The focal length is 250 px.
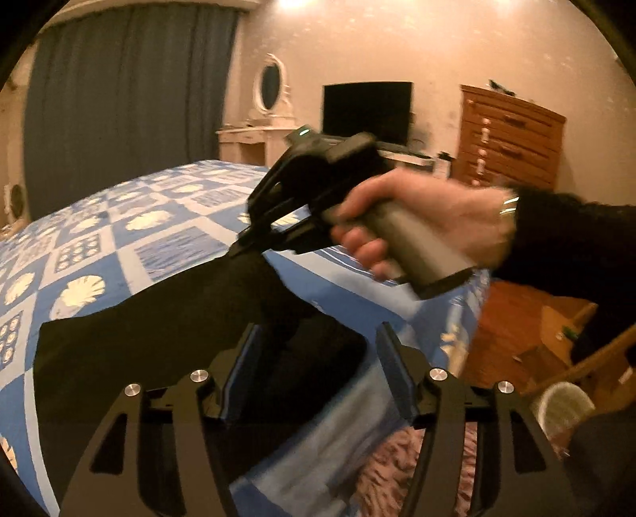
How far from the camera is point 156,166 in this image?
2.22m

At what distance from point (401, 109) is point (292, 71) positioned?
1.50 m

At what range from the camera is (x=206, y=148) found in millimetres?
2633

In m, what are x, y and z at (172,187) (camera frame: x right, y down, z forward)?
(-0.577, -0.317, 0.813)

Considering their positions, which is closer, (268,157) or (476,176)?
(476,176)

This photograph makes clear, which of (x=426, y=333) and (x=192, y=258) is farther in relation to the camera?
(x=192, y=258)

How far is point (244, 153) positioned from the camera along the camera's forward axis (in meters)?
2.49

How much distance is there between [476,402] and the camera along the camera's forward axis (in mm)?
60

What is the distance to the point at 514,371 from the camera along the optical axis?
69.0 centimetres

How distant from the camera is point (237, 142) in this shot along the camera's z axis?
2.42m

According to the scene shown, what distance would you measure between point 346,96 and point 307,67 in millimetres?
806

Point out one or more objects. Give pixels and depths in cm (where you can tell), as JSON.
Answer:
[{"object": "pants", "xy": [167, 338]}, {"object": "bed", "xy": [171, 223], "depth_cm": 49.1}]

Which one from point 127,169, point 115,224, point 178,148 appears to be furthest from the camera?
point 178,148

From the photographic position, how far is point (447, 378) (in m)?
0.07

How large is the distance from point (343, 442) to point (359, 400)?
0.130 ft

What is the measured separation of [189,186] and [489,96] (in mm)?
1543

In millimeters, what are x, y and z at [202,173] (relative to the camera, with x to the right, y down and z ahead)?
(-578, -471, 1060)

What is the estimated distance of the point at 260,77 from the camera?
2.29 metres
